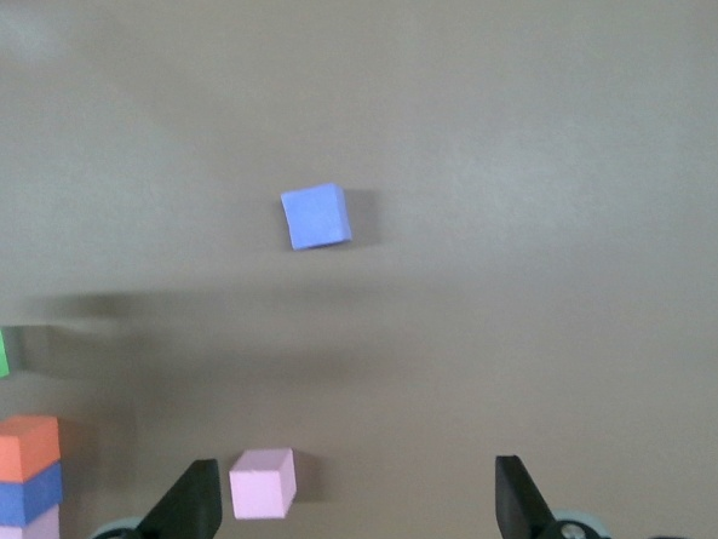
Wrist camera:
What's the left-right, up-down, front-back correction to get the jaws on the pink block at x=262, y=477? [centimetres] left 13.6 cm, down 19.9 cm, forward 36.2 cm
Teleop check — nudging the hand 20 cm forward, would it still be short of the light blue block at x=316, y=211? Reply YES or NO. YES
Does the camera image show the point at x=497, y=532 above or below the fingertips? below
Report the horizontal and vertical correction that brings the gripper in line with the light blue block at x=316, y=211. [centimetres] left 6.5 cm, up 10.7 cm
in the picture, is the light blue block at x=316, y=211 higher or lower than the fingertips higher
